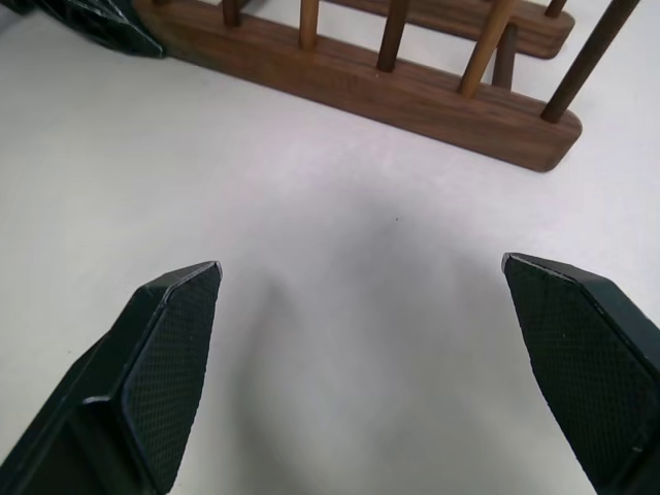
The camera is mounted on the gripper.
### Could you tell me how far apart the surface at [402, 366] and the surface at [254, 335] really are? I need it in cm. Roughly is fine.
Approximately 4 cm

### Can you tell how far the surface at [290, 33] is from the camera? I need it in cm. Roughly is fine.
Approximately 18 cm

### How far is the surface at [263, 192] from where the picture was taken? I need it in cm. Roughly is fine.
Approximately 15 cm

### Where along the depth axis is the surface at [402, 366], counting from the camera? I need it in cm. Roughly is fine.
Approximately 12 cm

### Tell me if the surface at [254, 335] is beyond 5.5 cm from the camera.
Yes

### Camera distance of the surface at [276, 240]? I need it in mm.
Approximately 141 mm

